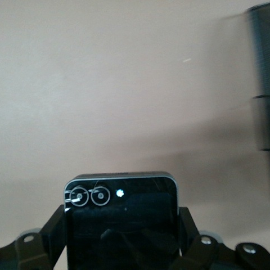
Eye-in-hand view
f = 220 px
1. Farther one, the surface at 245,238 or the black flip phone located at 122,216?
surface at 245,238
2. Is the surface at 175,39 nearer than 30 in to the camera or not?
yes
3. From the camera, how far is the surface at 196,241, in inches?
4.3
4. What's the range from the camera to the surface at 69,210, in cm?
14.3
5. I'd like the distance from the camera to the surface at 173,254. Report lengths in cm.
14.4
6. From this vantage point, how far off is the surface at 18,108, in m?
0.341
